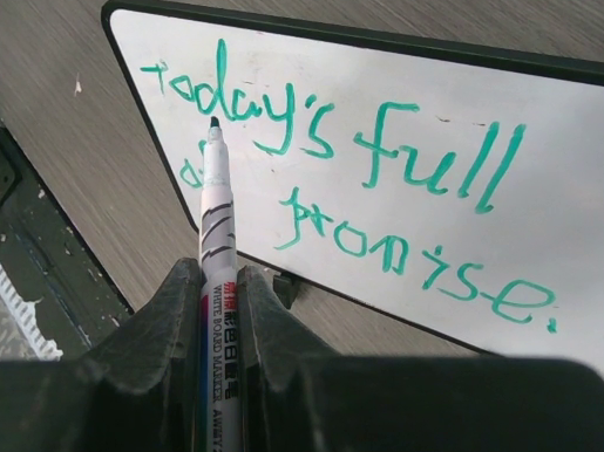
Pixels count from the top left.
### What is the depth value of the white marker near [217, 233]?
~5.3 inches

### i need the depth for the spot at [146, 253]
~17.7 inches

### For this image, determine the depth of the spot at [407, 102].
~8.1 inches

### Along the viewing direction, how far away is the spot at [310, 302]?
~15.6 inches

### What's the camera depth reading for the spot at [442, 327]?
~12.8 inches

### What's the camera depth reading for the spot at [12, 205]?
~20.1 inches

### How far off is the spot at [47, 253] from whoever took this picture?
~19.5 inches

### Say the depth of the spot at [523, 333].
~11.5 inches

